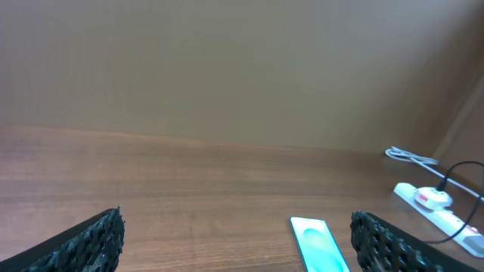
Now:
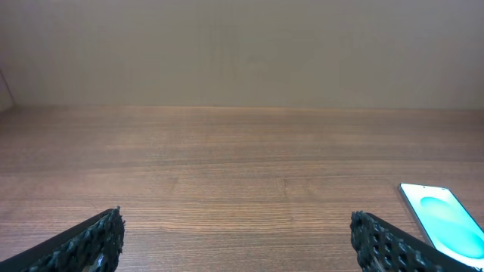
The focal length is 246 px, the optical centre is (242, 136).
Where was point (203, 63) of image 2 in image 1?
[120, 89]
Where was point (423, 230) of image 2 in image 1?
[302, 258]
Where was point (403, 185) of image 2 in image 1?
[292, 218]
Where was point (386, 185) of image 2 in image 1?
[280, 219]
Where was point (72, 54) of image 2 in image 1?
out of view
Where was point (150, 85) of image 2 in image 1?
[54, 105]
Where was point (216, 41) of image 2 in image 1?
[136, 70]
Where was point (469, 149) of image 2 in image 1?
[343, 186]
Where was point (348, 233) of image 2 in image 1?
[244, 267]
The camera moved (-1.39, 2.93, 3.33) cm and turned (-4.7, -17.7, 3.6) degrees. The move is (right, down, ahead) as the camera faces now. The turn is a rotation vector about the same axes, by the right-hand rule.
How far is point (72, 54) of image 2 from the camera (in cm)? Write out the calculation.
Match in image 1: out of view, so can't triangulate
Depth by eye ≈ 56.0 cm
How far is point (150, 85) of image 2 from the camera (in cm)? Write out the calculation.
Match in image 1: (54, 105)
Lens distortion: small
Without the rotation = (54, 105) rotated by (4.7, 17.7, -3.6) degrees = (151, 99)
Disparity in y = 99 - 85 = 14 px
Pixels from centre = 99 - 136 = -37 px
Depth = (focal length * move down - pixels from centre * move ahead) / disparity = (246 * 2.93 - (-37) * 3.33) / 14 = (720.78 - (-123.21)) / 14 = 843.99 / 14 = 60.3 cm
